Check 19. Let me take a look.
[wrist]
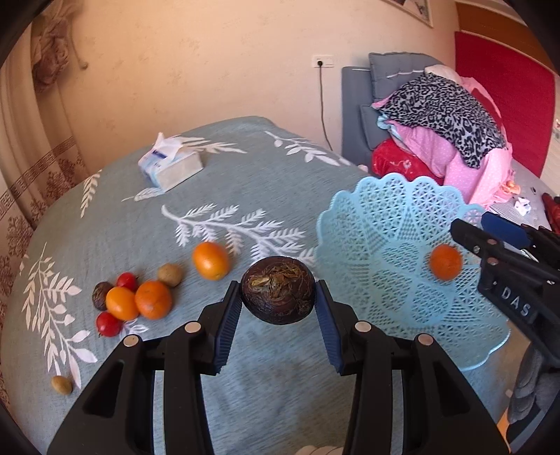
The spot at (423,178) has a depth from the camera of twenty-one centimetres.
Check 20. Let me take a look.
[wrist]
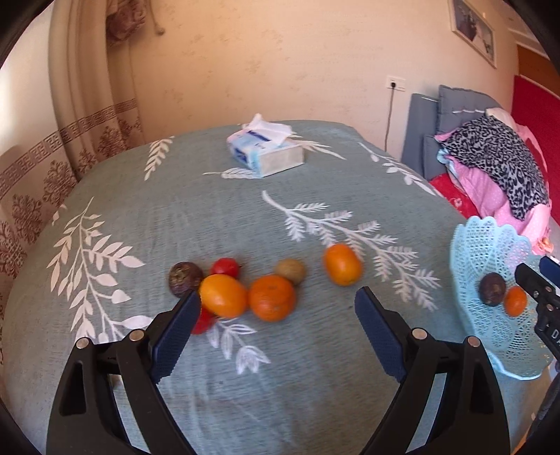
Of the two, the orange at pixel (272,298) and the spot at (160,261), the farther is the spot at (160,261).
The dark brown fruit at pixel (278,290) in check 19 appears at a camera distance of eleven centimetres.
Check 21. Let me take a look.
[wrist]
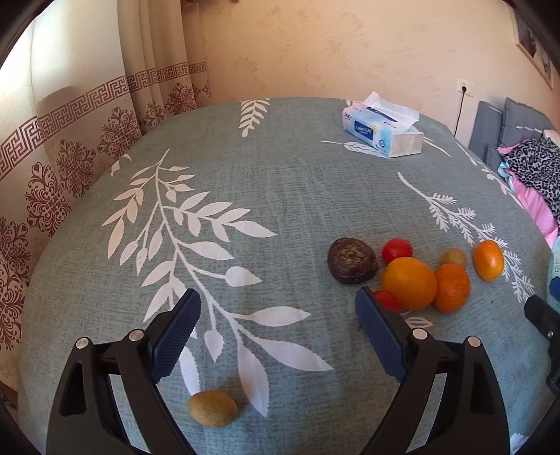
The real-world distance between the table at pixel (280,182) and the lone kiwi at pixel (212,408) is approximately twenty-three centimetres.
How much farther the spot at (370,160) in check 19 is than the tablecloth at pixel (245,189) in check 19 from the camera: one hundred five centimetres.
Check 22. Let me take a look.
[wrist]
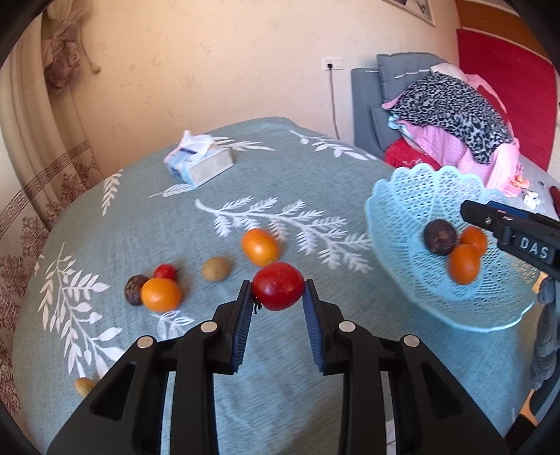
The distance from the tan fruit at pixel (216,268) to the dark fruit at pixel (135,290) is ten centimetres.
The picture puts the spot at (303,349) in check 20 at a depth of sixteen centimetres.
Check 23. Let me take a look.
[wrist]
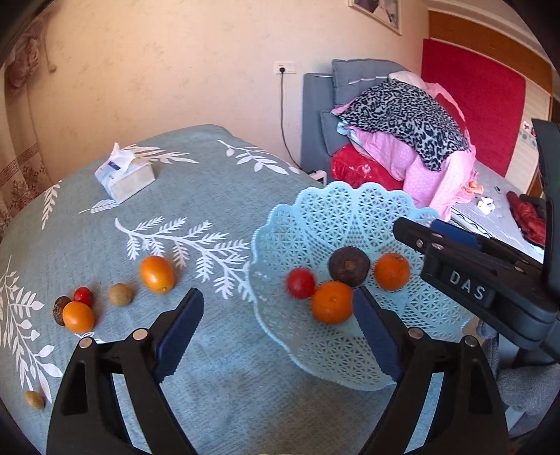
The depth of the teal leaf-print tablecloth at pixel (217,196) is thirty-two centimetres.
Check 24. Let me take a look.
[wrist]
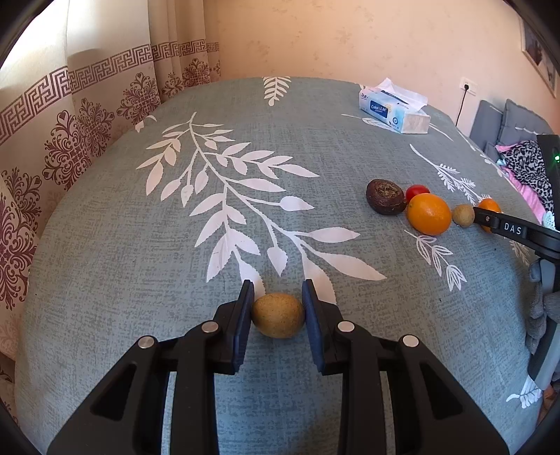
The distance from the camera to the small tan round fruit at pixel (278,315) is ten centimetres.
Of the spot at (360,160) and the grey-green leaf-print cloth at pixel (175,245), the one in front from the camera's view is the grey-green leaf-print cloth at pixel (175,245).
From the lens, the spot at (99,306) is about eleven centimetres away.
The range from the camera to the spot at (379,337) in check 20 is eight centimetres.
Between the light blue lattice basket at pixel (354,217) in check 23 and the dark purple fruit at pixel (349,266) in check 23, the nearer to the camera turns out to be the dark purple fruit.
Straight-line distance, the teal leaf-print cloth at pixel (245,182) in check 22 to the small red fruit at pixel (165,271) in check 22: twenty centimetres.
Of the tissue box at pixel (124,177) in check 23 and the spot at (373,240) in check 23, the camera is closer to the spot at (373,240) in check 23.
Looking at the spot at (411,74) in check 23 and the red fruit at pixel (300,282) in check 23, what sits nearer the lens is the red fruit at pixel (300,282) in check 23.
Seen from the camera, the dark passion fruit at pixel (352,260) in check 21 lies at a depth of fifteen centimetres.
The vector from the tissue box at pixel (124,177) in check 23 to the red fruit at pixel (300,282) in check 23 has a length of thirty-four centimetres.
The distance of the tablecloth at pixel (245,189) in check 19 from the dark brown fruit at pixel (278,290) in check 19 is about twenty-five centimetres.
